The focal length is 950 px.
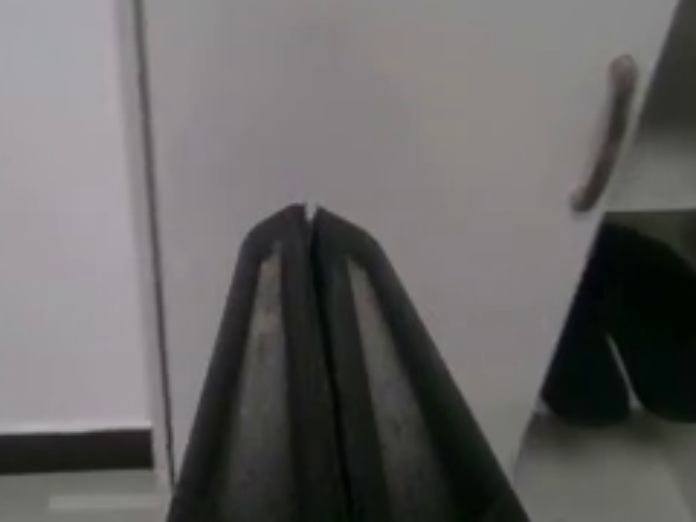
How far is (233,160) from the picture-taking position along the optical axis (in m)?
0.417

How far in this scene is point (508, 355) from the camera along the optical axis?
0.556 m

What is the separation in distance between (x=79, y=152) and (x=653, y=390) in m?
0.463

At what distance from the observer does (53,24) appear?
637 millimetres

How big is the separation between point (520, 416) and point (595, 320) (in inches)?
7.55

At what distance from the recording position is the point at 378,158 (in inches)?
17.08

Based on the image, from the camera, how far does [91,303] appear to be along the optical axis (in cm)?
82.6

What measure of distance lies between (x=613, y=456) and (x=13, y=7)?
2.166 ft

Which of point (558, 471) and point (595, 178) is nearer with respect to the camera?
point (595, 178)

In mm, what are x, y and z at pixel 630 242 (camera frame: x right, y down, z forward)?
(226, -15, 806)

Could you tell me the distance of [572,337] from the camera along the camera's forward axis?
74.4 cm

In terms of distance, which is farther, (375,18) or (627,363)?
(627,363)

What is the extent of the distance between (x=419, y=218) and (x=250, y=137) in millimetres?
99

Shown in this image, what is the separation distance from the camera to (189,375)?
50.8 centimetres

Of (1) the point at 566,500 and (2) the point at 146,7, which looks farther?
(1) the point at 566,500

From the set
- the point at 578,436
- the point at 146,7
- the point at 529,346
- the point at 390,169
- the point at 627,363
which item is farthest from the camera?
the point at 578,436

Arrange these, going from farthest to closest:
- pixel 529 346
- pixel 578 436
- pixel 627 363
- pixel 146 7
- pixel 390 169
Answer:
pixel 578 436 → pixel 627 363 → pixel 529 346 → pixel 390 169 → pixel 146 7

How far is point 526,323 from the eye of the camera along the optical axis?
537 millimetres

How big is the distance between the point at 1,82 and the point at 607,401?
1.617 feet

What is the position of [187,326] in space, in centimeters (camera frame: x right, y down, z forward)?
(-8.3, 3.3, 48.2)

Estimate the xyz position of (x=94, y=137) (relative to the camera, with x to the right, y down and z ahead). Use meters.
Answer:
(-0.193, -0.094, 0.706)

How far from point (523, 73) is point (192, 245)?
0.166 m

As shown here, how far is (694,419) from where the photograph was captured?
2.340 feet
